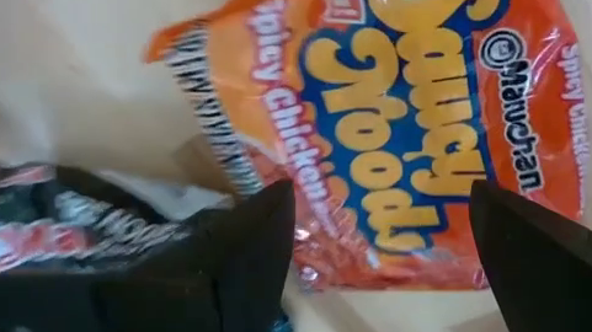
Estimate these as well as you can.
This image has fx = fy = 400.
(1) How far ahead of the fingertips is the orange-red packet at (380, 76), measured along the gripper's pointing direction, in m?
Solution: 0.008 meters.
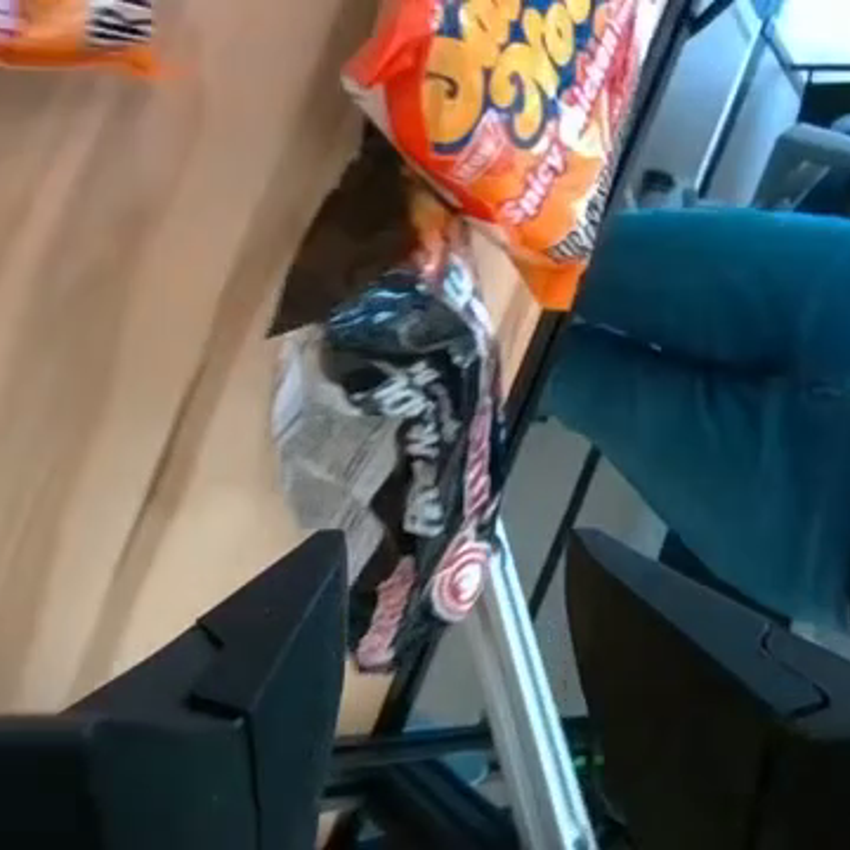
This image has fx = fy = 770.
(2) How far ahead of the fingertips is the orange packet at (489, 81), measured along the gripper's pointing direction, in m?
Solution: 0.134 meters.
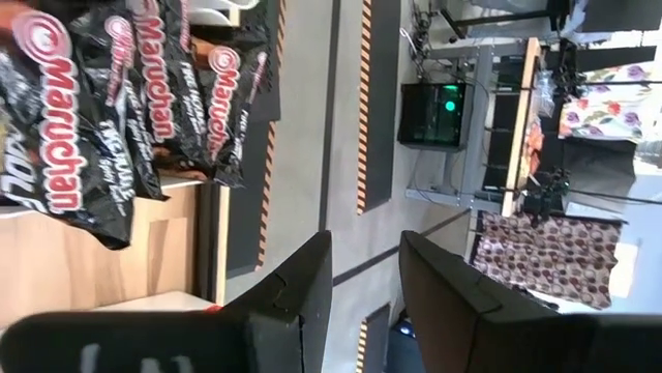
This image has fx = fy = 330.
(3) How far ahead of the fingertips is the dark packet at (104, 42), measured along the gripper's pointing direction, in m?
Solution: 0.078 meters.
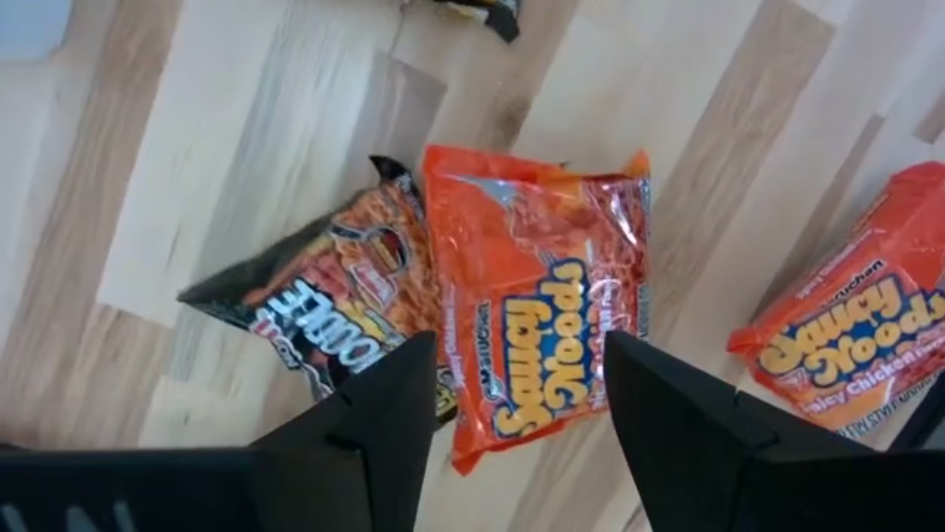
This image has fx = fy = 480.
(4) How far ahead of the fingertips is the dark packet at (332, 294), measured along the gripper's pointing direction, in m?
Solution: 0.102 meters.
